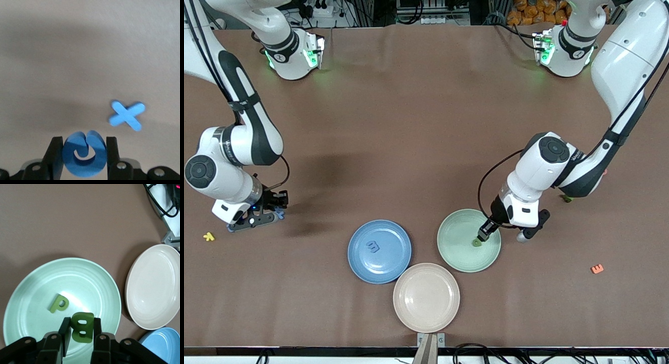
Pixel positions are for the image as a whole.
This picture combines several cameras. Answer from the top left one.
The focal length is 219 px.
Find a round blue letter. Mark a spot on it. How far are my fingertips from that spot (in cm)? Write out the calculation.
Where the fingertips would meet: pixel (84, 147), depth ≈ 16.4 cm
Round blue letter: pixel (84, 153), depth ≈ 14.4 cm
Ahead = object depth − fingertip depth = 14.4 − 16.4 = -2.0 cm
Right of the fingertips ≈ 0.2 cm
Down from the fingertips ≈ -0.3 cm
Distance = √(ahead² + right² + down²) = √((-2.0)² + 0.2² + (-0.3)²) = 2.0 cm
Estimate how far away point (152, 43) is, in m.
0.20
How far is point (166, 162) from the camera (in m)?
0.23
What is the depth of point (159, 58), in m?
0.21
